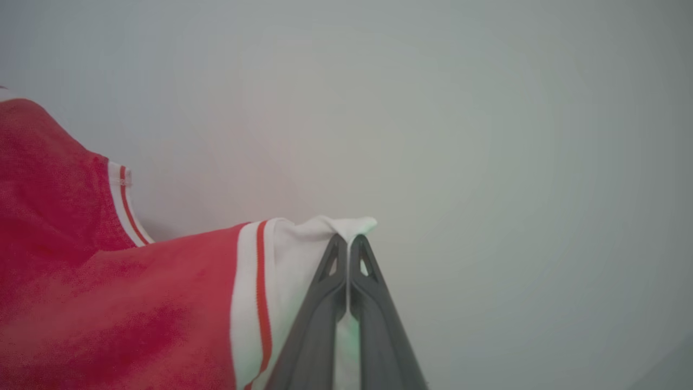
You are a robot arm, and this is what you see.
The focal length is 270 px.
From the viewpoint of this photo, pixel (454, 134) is nine inches away.
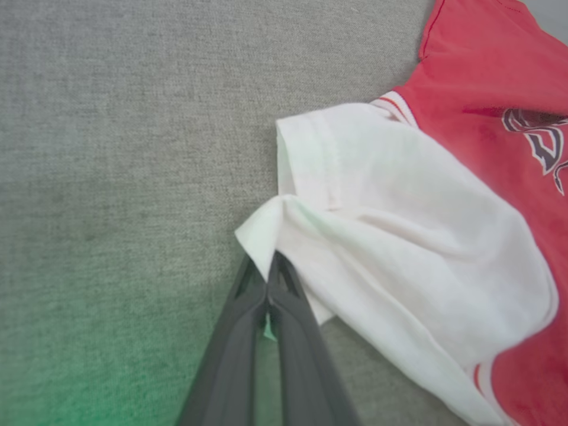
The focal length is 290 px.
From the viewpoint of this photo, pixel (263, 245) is three inches away.
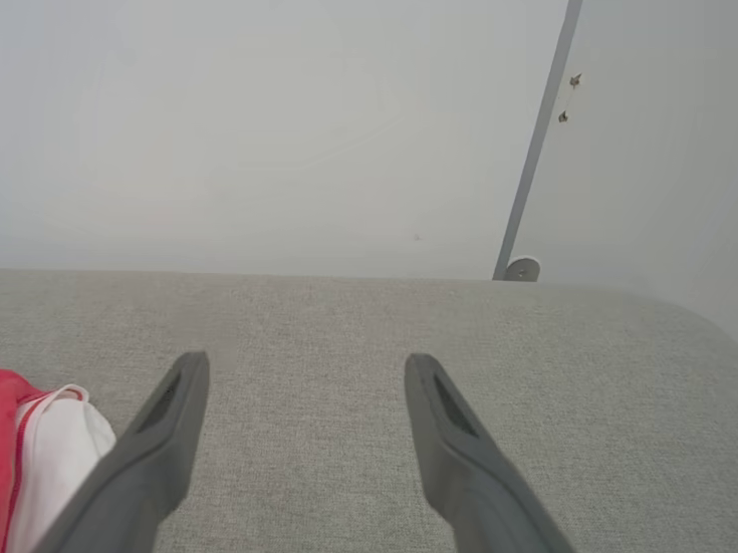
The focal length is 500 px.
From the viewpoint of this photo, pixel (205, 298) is fourteen inches away.
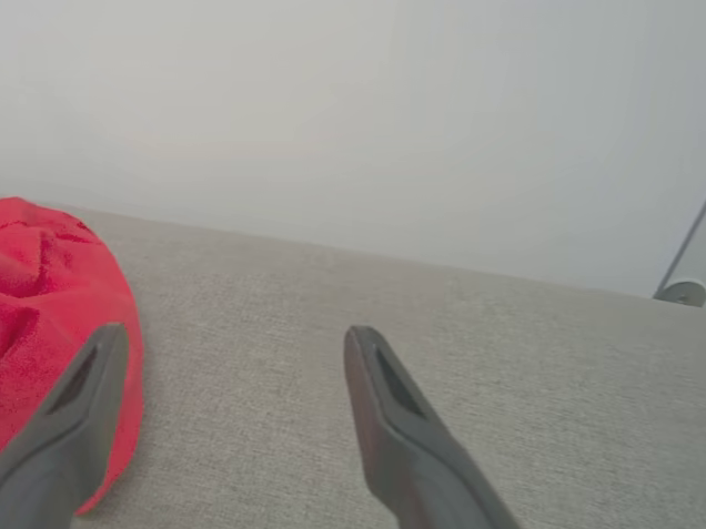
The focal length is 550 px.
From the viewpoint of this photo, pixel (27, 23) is nineteen inches away.
